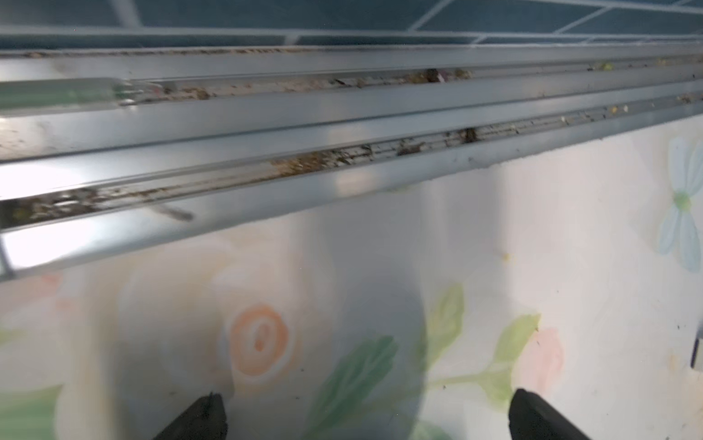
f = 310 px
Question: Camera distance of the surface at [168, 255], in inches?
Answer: Roughly 4.0 in.

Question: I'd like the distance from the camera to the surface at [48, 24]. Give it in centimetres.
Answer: The depth is 10.4 cm.

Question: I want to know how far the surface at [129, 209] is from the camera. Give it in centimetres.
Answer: 10.9 cm or so.

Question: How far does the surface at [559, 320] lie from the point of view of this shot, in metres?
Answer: 0.181 m from the camera.

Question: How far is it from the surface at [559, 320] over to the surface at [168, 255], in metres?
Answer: About 0.210 m, straight-line.

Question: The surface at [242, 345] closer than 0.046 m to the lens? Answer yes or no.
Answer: no

